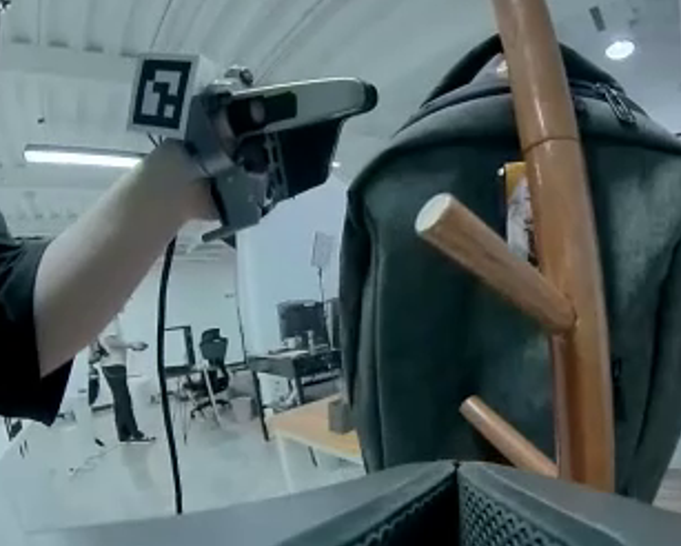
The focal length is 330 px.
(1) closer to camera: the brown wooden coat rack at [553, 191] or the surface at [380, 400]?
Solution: The brown wooden coat rack at [553, 191], by the look of it.
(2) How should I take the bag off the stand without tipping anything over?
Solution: Hold the stand steady, lift the bag by its top handle until it clears the peg, then pull it away.
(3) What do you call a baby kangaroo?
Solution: A joey.
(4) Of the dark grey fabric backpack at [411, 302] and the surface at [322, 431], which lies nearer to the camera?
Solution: The nearer one is the dark grey fabric backpack at [411, 302].
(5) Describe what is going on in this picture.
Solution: An arm in a dark sleeve reaches in from the left with a mechanical device at the hand, near a large bag by a wooden stand with pegs. Behind them is a bright room with desks, an office chair and another person standing on the left.
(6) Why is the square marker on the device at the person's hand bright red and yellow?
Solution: It isn't; it's black and white.
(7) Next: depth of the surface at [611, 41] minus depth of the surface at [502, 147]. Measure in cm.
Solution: The surface at [611, 41] sits 340.1 centimeters further back.
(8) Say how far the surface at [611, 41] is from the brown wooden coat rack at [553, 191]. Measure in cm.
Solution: I get 637.6 centimeters.
